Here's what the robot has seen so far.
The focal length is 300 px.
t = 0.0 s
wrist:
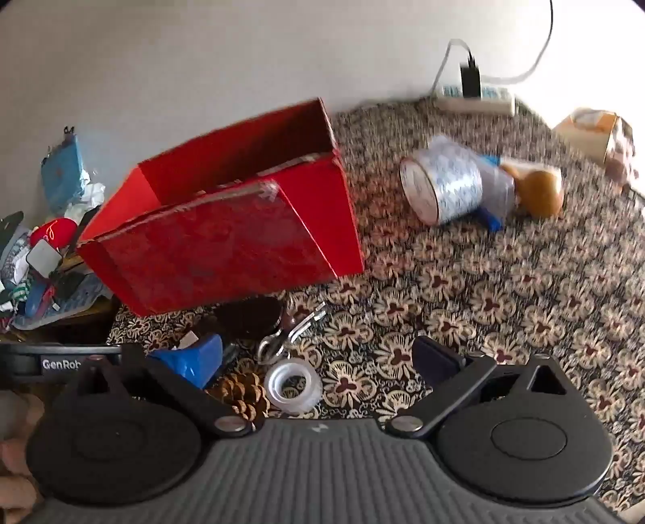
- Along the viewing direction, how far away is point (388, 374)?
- 0.225 m
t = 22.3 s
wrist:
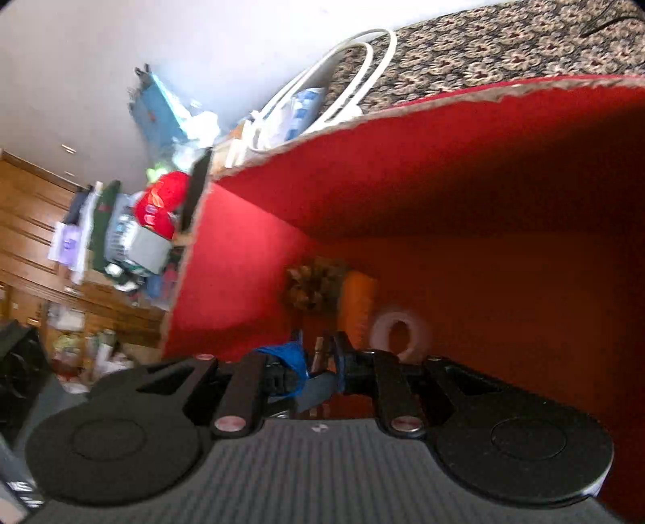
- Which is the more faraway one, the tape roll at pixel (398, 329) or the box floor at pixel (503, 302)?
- the tape roll
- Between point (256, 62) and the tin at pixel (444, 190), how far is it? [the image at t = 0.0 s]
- 0.550 m
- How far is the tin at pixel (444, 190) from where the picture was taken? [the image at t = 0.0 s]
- 0.271 m
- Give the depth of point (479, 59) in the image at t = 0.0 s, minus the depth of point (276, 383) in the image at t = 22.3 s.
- 0.427 m
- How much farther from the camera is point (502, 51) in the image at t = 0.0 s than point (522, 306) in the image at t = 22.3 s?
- 0.334 m
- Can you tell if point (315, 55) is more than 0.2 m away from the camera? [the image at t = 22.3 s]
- yes
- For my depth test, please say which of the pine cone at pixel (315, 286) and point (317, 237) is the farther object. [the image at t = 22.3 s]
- point (317, 237)
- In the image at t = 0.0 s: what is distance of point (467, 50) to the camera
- 0.510 m
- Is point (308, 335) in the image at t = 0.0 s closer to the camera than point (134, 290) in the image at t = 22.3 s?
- yes
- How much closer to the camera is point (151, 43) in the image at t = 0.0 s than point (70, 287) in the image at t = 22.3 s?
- 1.212 m
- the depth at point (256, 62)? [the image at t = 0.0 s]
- 0.561 m
